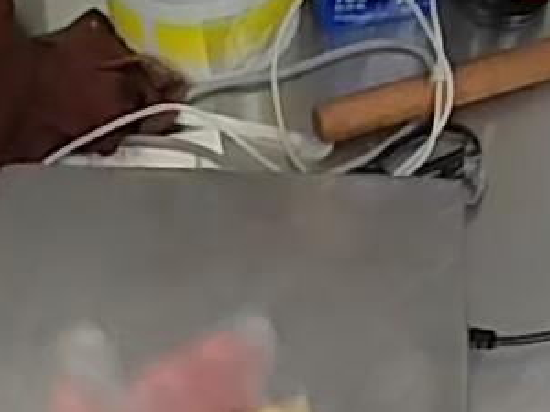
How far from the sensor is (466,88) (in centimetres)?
79.8

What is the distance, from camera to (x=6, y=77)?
76.6 cm

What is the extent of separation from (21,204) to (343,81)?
40.3cm

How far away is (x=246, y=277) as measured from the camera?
634mm

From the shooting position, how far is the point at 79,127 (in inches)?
29.60

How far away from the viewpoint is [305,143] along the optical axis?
0.799 m

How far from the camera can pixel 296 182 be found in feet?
2.144

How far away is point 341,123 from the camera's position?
765 mm

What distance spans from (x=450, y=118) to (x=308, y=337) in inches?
9.88

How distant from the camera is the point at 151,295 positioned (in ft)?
2.066

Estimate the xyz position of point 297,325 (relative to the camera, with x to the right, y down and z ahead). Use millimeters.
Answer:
(13, 66, 613)

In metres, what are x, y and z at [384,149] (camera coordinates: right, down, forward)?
(0.080, -0.042, 0.793)

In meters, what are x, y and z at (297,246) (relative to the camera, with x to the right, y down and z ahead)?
(0.014, 0.023, 0.639)

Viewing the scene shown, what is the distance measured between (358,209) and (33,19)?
0.381 meters

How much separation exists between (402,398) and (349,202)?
0.409 feet

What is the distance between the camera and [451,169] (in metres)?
0.766
